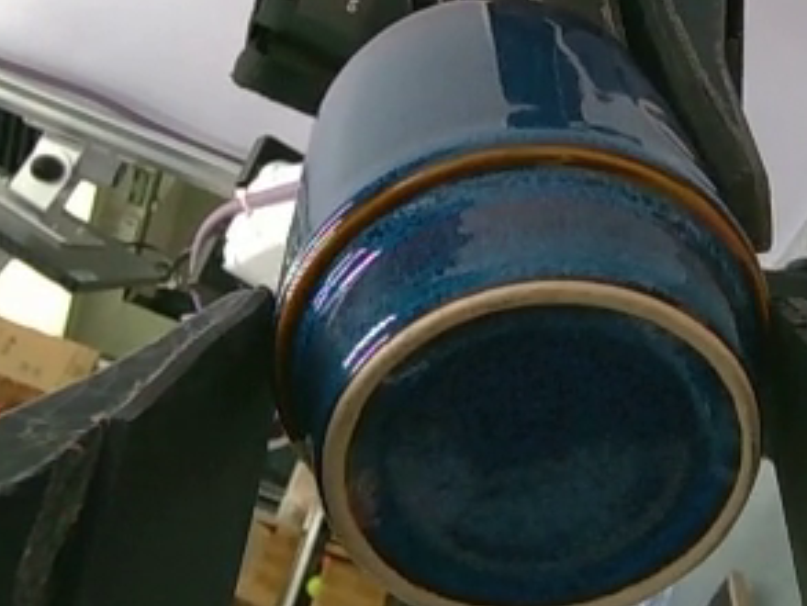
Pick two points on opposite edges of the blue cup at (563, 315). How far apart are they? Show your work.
Actual size ~ 5.7 cm
Edge pixels: (279, 300), (760, 327)
Apparent size = sqrt((760 - 279)**2 + (327 - 300)**2) = 482 px
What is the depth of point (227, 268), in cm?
53.1
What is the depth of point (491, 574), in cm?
12.6
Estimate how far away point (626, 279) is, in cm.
11.2
